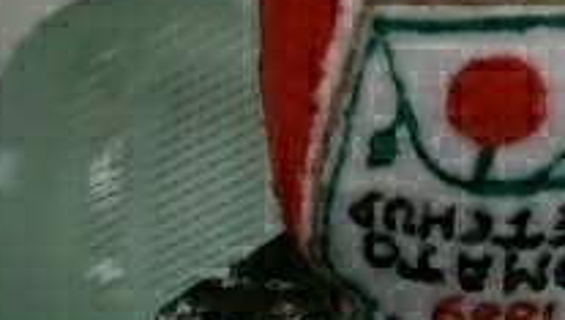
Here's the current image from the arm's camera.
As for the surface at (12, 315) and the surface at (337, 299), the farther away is the surface at (12, 315).
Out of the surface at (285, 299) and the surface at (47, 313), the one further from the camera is the surface at (47, 313).
